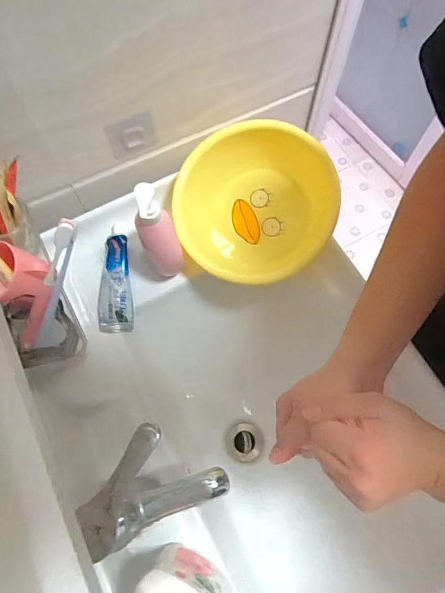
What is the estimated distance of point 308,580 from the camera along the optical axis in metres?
0.489

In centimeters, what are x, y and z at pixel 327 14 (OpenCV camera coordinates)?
(14.1, -37.7, 54.3)

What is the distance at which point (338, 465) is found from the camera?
0.339 metres

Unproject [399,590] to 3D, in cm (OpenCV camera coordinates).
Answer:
(20.7, 34.4, 47.4)

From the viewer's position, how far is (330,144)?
161.7 cm

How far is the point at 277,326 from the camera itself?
68.0cm

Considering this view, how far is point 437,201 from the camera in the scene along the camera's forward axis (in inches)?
15.05

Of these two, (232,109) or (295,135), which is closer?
(295,135)

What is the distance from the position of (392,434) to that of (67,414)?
0.373m

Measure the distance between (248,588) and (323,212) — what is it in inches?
18.84

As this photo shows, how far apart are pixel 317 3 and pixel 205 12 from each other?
157mm

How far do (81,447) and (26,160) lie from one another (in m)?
0.366

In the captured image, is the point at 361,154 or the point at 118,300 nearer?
the point at 118,300

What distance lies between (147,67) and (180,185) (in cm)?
15.2

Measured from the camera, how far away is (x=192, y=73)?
0.534m

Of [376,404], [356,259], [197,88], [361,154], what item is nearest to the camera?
[376,404]

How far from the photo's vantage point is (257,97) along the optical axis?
2.048ft

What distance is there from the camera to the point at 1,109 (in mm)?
440

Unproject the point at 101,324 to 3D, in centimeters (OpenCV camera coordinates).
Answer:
(-17.3, 4.1, 58.2)

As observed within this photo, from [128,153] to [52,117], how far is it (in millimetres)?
121

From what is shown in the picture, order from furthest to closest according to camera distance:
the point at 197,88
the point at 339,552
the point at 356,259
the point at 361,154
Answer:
1. the point at 361,154
2. the point at 356,259
3. the point at 197,88
4. the point at 339,552

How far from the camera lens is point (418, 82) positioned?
4.481 ft
